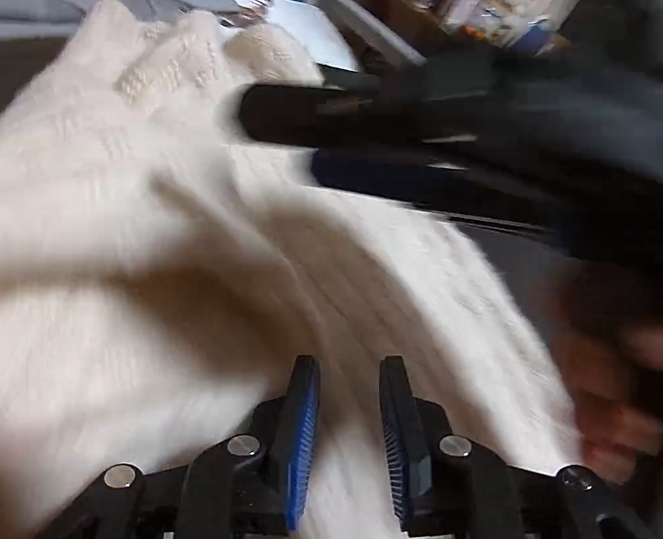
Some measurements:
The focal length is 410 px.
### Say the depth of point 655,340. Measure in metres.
Approx. 0.088 metres

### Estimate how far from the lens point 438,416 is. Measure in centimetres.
Approx. 9.8 centimetres

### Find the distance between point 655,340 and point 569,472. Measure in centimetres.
Approx. 5.1 centimetres

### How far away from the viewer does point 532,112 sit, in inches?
Approx. 2.5 inches

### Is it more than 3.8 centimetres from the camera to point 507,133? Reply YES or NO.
YES

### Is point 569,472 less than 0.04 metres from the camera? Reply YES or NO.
NO

